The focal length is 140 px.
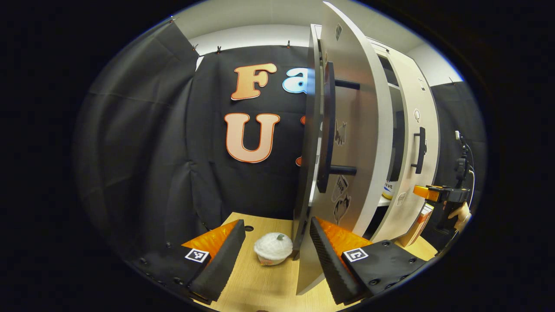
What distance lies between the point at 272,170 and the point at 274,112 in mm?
377

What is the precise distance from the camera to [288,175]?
2.618ft

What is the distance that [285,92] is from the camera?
71.9 cm

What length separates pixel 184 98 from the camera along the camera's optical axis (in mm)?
615

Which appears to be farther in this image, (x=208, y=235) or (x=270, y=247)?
(x=270, y=247)

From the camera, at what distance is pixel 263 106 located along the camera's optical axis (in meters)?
0.739

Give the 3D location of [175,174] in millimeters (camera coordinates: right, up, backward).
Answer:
(-569, -105, -618)

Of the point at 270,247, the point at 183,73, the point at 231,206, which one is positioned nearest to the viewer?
the point at 270,247

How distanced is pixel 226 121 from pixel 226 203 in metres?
0.654

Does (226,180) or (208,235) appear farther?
(226,180)

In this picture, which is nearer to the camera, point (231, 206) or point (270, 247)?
point (270, 247)

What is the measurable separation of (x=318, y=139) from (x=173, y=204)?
825 mm

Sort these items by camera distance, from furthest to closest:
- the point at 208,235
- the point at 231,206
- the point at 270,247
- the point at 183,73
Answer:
the point at 231,206 → the point at 183,73 → the point at 270,247 → the point at 208,235

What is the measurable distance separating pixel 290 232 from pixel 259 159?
1.672 feet

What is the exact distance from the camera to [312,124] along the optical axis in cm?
33.7

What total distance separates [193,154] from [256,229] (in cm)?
62.0

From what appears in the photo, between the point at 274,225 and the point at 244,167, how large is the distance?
43.7 cm

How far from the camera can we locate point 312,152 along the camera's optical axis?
0.327 m

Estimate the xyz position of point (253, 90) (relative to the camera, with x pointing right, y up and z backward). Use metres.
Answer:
(-0.142, 0.454, -0.730)

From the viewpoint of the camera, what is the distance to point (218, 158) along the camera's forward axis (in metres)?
0.838

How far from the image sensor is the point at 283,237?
383 millimetres

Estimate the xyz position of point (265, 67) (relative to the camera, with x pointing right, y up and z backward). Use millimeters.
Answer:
(-76, 667, -719)

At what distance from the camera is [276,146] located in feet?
2.541
